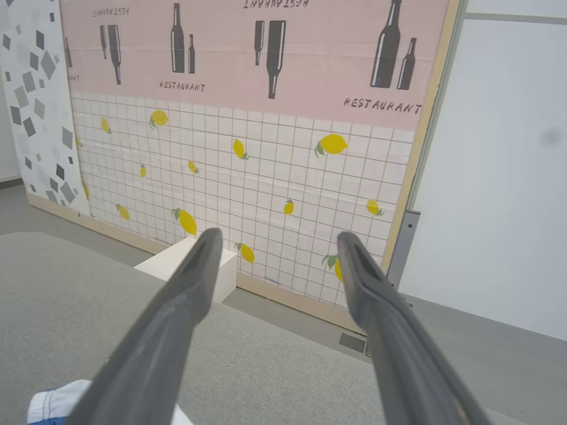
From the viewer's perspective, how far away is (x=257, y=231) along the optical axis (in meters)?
0.93

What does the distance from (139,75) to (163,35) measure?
16.1cm

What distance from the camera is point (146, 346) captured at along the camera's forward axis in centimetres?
6.4

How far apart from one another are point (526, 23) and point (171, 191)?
1.09 m

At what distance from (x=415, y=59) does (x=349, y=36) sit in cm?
15.4

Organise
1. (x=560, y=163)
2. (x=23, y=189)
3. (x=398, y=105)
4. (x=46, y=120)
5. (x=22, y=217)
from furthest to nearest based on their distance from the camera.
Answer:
1. (x=23, y=189)
2. (x=22, y=217)
3. (x=46, y=120)
4. (x=560, y=163)
5. (x=398, y=105)

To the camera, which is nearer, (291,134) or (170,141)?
(291,134)

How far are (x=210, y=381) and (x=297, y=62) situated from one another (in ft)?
2.31

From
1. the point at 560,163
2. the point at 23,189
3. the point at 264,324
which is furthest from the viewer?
the point at 23,189

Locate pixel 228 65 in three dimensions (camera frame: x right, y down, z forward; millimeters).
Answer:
(-151, -408, 798)

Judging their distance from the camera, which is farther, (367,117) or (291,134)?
(291,134)

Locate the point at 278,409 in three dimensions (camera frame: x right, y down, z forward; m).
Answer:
(-0.005, 0.201, 0.297)

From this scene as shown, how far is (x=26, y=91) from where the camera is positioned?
3.871 ft

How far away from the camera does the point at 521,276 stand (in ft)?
2.77

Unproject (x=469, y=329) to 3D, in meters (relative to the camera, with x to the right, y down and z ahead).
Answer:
(0.592, 0.371, 0.950)

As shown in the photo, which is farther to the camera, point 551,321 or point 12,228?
point 12,228

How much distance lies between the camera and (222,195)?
0.95 meters

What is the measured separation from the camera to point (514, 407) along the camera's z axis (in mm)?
742

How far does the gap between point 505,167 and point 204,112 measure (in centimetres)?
84.6

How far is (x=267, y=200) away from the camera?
0.88 metres

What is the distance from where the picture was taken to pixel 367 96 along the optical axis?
69.1 centimetres

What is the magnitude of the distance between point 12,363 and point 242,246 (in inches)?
27.75

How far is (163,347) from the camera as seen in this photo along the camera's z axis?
0.07 metres
